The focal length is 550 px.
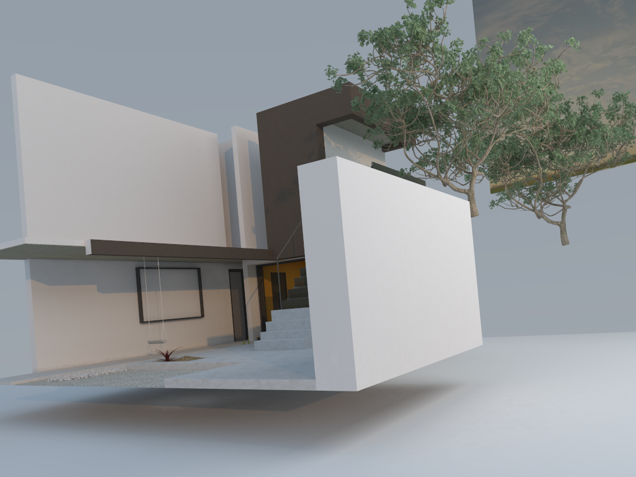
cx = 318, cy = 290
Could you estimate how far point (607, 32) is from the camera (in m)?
19.6

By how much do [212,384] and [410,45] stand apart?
247 inches

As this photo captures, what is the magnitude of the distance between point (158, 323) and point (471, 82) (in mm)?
8596

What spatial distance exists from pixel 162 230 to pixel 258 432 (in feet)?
25.8

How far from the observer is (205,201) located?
1469cm

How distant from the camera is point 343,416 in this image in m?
7.37

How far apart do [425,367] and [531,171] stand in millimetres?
9414

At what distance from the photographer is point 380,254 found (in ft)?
20.1

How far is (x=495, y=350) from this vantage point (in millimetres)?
13636

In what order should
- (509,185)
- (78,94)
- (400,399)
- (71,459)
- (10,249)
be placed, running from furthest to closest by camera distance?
(509,185)
(78,94)
(10,249)
(400,399)
(71,459)

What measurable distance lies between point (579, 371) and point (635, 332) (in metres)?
7.06

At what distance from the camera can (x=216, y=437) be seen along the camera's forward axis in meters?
6.78

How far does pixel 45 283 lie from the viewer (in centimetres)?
1076

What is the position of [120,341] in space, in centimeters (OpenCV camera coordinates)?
(-435, 114, 1210)

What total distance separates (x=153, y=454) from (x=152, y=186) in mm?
8545

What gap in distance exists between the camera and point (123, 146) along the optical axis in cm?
1260

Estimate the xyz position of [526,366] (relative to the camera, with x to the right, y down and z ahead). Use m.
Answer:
(3.99, 1.46, 10.46)

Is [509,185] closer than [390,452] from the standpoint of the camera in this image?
No

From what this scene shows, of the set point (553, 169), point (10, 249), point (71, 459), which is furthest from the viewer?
point (553, 169)

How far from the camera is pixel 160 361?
10156 mm

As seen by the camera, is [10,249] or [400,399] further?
[10,249]

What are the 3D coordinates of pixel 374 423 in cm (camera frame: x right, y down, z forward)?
(69, 165, 678)

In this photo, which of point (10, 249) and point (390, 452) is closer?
point (390, 452)
